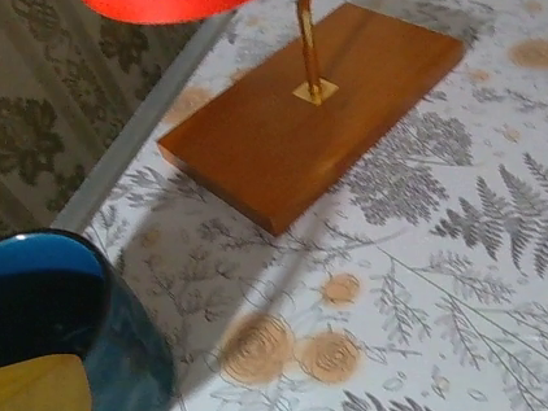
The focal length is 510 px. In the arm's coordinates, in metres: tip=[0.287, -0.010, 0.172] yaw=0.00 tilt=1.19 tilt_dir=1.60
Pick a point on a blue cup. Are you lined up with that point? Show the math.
Blue cup: at (27, 327)
Where the gripper would land if lowered vertically: below the image
Error right in the image ≈ -0.156 m
Error up in the image ≈ 0.074 m
Image right, in the arm's axes = (cos(yaw), sin(yaw)) = (cos(0.00), sin(0.00)) = (1.000, 0.000)
Image up, in the arm's axes = (-sin(yaw), cos(yaw)) = (0.000, 1.000)
Move = error right × image right + error up × image up = -0.156 × (1.000, 0.000) + 0.074 × (0.000, 1.000) = (-0.156, 0.074) m
Goal = tip + move = (0.287, -0.010) + (-0.156, 0.074) = (0.131, 0.064) m
Length of the move = √((-0.156)² + 0.074²) = 0.173 m
Lined up (within 0.02 m)? 0.173 ≥ 0.02, so no
